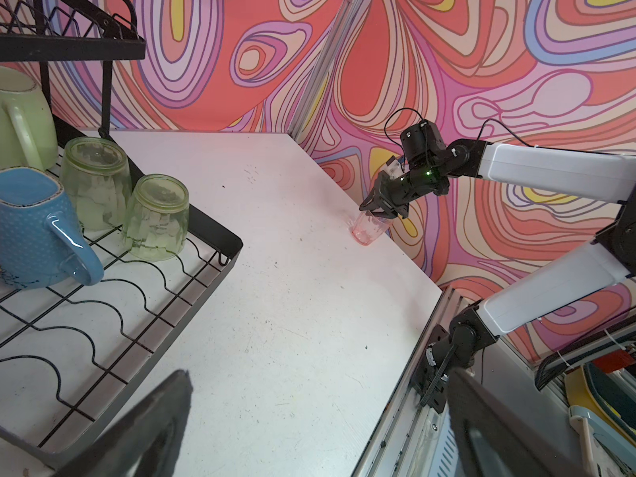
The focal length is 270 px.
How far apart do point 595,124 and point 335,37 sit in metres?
0.690

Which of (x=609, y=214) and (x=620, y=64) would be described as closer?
(x=620, y=64)

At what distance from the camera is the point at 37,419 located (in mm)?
240

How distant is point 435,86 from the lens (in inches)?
27.37

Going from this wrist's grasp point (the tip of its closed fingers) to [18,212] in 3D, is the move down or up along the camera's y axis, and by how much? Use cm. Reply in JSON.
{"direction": "up", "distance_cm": 7.2}

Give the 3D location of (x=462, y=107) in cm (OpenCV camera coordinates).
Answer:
(36.5, -31.1, 67.1)

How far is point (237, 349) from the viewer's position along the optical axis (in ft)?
1.261

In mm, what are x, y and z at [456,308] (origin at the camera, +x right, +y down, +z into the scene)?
(382, 181, 738)

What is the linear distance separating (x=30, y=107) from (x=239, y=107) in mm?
504

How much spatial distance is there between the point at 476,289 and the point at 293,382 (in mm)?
630

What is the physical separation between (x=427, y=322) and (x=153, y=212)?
1.956ft

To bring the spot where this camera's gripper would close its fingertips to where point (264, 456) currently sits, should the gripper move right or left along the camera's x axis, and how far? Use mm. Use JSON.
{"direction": "left", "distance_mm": 64}

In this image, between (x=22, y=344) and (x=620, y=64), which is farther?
(x=620, y=64)

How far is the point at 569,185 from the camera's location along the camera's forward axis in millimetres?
386

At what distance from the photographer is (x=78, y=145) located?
332mm

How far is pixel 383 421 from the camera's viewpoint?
1.391 ft

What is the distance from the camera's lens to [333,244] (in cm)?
65.8

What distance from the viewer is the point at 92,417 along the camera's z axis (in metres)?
0.258

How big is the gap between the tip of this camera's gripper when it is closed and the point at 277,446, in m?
0.310

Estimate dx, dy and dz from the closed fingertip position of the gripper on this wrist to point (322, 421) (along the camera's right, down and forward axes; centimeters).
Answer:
(0.7, 19.2, 28.4)

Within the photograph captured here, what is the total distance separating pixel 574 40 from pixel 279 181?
68.7 centimetres

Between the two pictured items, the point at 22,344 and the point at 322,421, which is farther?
the point at 322,421

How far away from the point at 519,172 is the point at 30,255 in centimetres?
63.9

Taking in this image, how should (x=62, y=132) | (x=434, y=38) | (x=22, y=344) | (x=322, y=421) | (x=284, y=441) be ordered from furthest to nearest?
(x=434, y=38) → (x=62, y=132) → (x=322, y=421) → (x=284, y=441) → (x=22, y=344)

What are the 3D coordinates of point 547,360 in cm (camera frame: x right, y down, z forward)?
(57.3, 28.5, 66.5)

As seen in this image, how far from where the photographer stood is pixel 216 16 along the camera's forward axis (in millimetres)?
574

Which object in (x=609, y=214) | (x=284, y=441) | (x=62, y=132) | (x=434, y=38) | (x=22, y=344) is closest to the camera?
(x=22, y=344)
